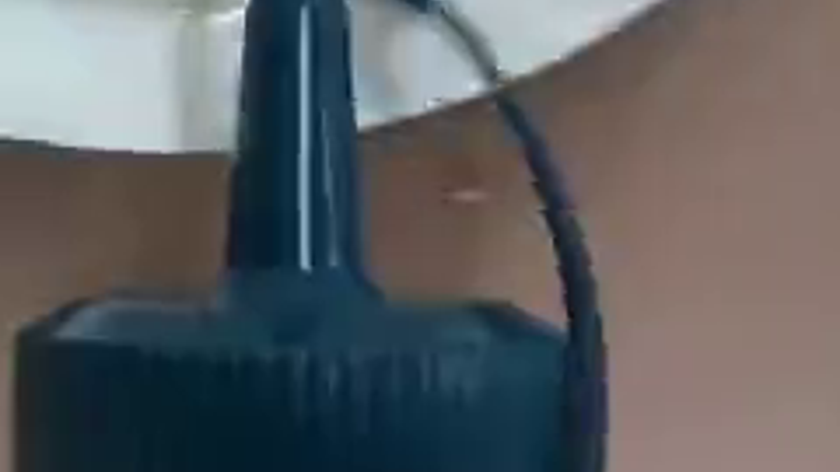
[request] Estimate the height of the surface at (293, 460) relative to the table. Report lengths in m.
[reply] 0.095
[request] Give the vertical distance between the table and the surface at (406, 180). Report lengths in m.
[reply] 0.000
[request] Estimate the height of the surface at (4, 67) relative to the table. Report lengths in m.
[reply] 0.020
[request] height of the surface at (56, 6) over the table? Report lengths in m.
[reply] 0.015
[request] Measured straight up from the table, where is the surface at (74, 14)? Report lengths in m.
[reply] 0.016
